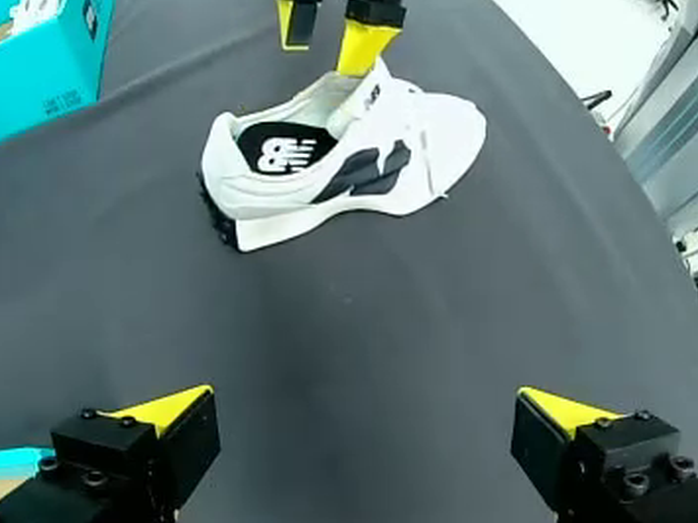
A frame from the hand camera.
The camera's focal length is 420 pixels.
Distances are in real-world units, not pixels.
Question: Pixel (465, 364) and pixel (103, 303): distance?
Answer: 0.331 m

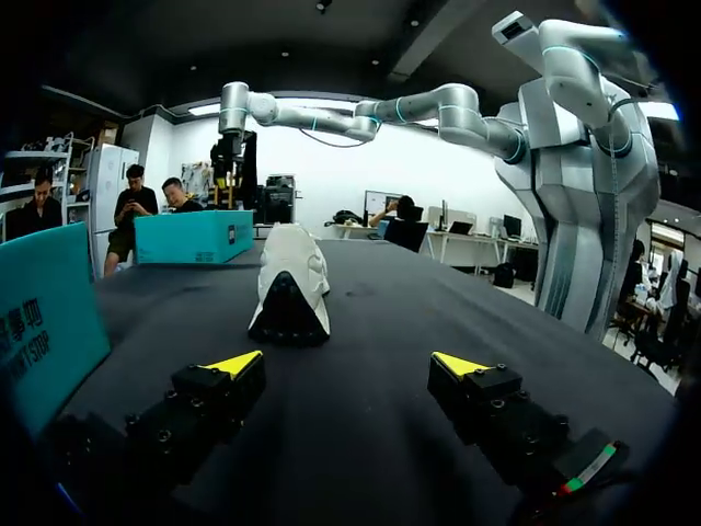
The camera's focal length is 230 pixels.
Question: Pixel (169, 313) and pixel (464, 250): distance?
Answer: 4.125 m

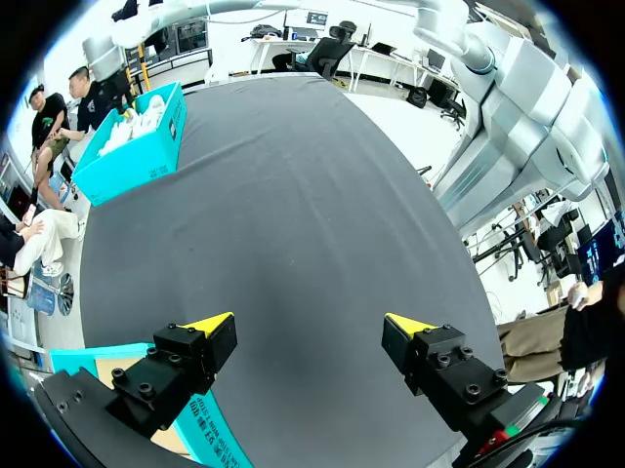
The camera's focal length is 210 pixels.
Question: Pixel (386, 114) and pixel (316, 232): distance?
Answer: 2.679 m

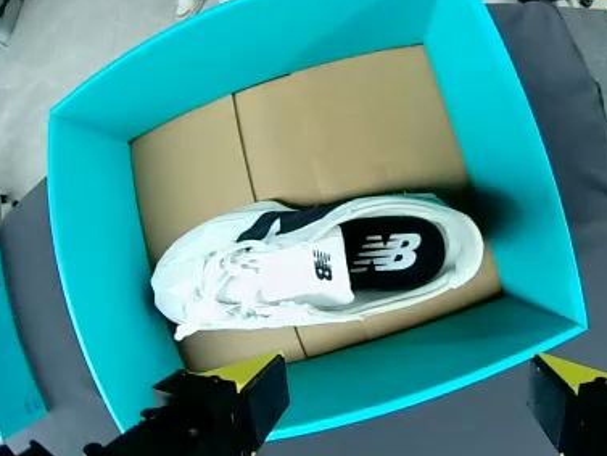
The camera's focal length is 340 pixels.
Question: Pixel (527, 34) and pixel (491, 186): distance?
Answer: 0.227 m

